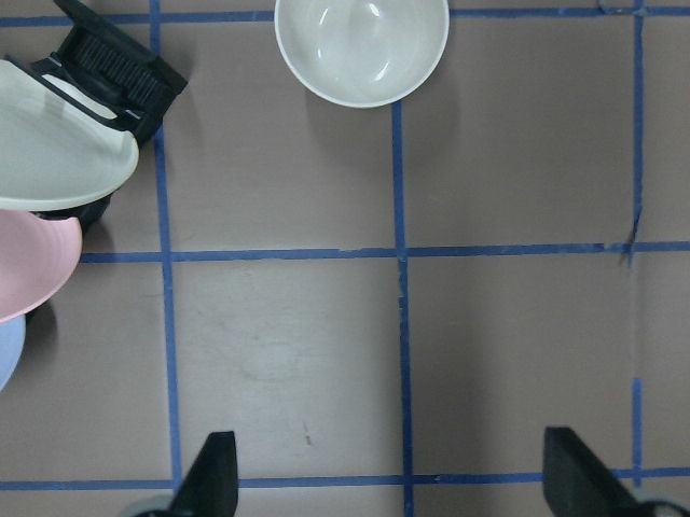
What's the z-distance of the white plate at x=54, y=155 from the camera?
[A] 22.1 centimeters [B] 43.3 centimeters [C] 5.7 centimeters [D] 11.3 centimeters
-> [B]
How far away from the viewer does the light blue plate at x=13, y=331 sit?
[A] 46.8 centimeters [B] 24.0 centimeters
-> [A]
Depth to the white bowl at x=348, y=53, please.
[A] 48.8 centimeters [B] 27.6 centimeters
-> [A]
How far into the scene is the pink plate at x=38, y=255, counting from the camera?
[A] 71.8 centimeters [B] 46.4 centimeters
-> [B]
